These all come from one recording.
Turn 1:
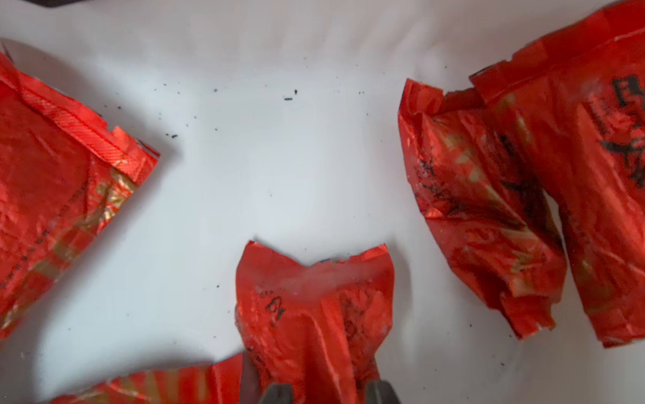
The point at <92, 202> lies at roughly 124 mm from the camera.
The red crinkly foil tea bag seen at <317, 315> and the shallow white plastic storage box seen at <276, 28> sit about 84 mm from each other.
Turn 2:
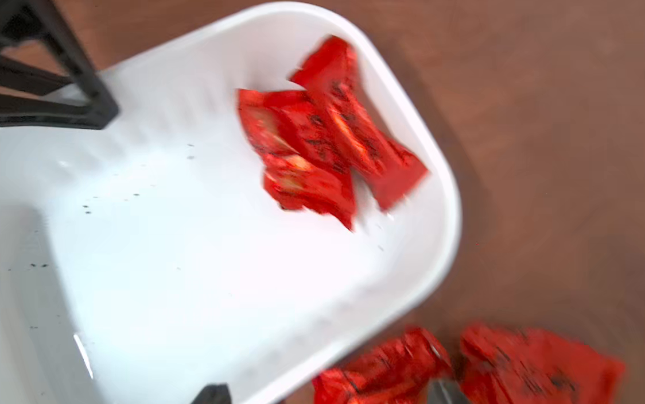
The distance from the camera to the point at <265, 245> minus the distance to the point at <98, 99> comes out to 42 mm.
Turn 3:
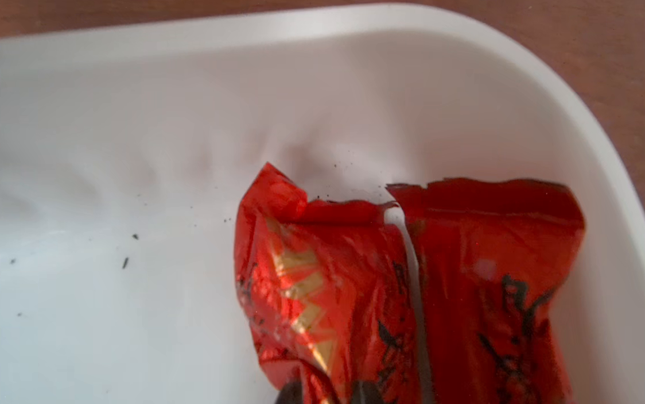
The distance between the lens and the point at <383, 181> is 128 mm.
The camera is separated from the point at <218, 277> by 116 mm.
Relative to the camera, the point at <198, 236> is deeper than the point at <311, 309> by 30 mm.
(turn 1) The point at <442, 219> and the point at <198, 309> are 91 mm apart.
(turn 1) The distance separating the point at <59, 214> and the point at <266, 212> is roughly 62 mm.
